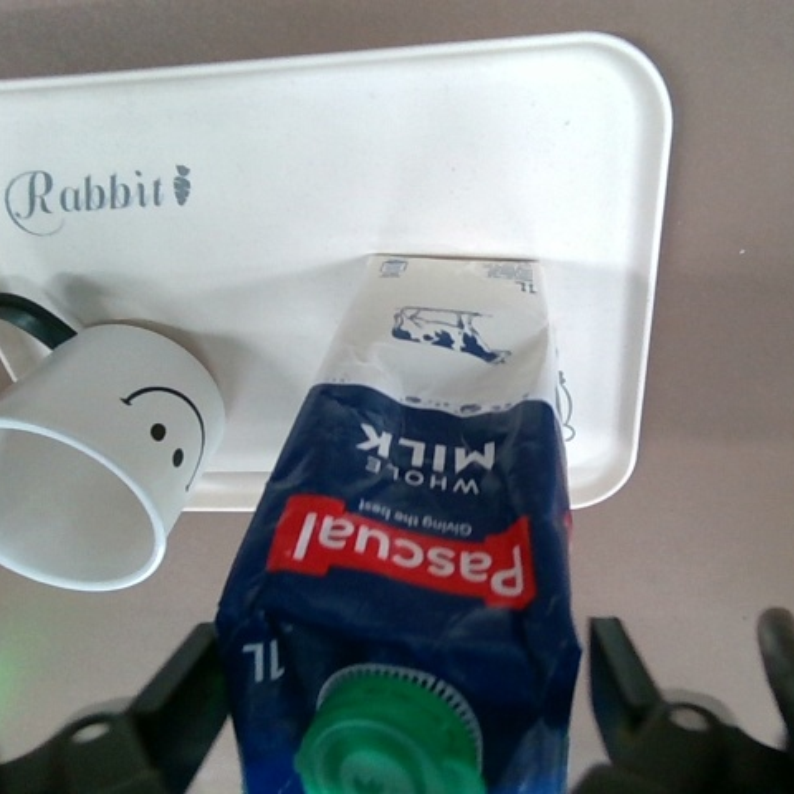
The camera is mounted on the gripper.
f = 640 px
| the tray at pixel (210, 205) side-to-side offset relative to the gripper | left by 89 mm |
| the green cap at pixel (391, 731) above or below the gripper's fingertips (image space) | below |
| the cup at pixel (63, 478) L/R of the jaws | left |
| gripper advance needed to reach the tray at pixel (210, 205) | 120 mm |
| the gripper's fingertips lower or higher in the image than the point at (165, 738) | higher |
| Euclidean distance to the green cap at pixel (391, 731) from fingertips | 52 mm |
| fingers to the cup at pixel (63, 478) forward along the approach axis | 133 mm |
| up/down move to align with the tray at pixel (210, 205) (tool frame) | up by 128 mm |
